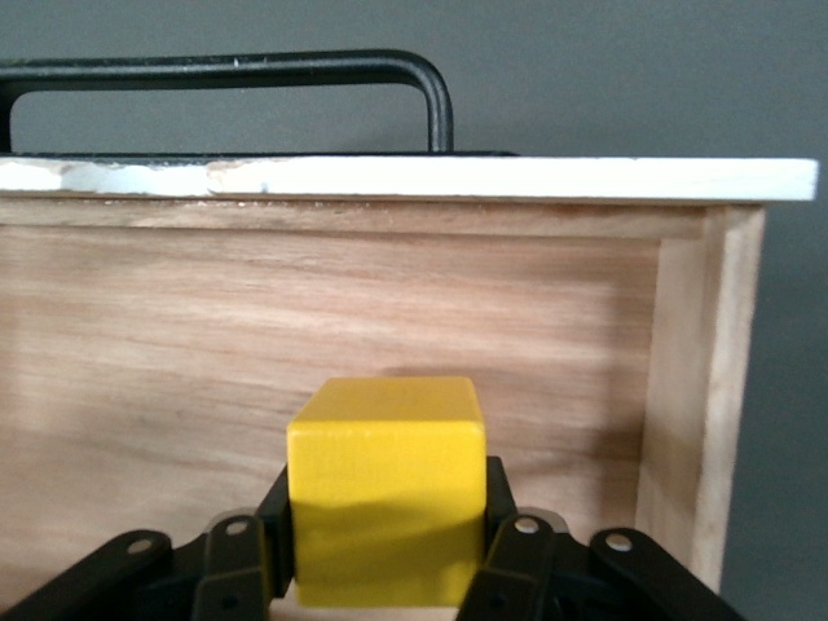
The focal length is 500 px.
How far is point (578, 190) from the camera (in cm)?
12.0
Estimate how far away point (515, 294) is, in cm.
19.4
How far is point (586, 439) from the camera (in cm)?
20.0
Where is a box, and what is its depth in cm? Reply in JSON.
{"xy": [185, 298], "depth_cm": 21.2}
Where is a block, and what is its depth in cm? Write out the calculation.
Position in the image: (386, 452)
Opposite edges: (290, 491), (484, 491)
Size in pixels = 484 − 290 = 194 px
True size ≈ 4.7 cm
Distance = focal length × true size ÷ size in pixels = 500 × 4.7 ÷ 194 = 12.1 cm
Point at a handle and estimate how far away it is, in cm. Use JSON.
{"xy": [360, 65], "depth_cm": 15.7}
